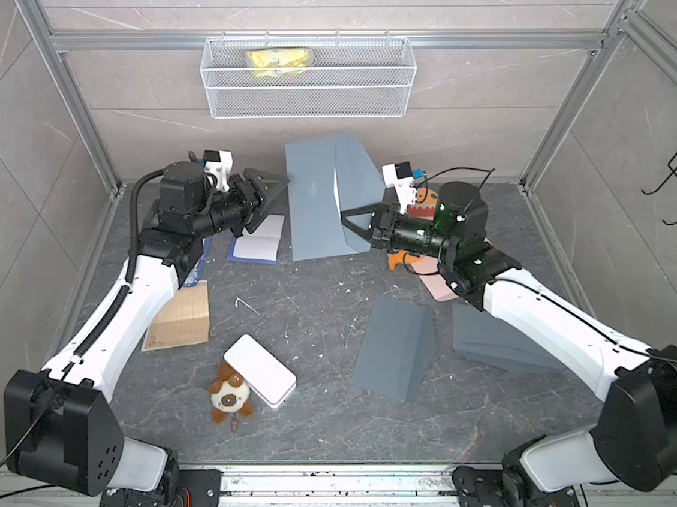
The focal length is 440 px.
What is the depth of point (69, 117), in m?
1.065
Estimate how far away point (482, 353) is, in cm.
90.5
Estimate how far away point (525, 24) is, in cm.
92.7
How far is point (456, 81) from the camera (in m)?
1.036
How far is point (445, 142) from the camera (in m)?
1.184
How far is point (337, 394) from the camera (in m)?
0.863
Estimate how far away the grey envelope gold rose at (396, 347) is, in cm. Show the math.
Opposite edges: (383, 392), (409, 302)
Actual size ≈ 20.8 cm
Size in pixels = √((409 − 383)² + (392 − 302)²) = 94 px
Distance = focal length × actual size ÷ size in pixels = 440 × 20.8 ÷ 94 = 97.4 cm
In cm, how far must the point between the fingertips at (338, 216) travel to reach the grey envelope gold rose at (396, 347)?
35.5
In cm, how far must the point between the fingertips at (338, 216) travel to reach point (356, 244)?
6.0
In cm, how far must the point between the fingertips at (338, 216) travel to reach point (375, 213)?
6.7
